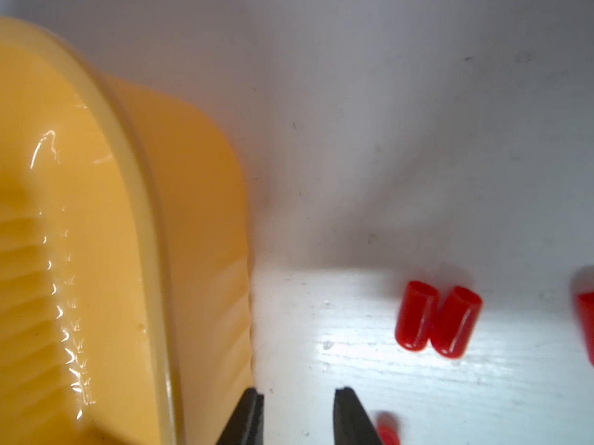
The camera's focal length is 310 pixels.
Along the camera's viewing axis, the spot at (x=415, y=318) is 0.111 meters out.
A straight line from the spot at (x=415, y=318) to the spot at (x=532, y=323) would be 0.039 meters long.
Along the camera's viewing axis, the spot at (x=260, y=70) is 0.121 meters out.
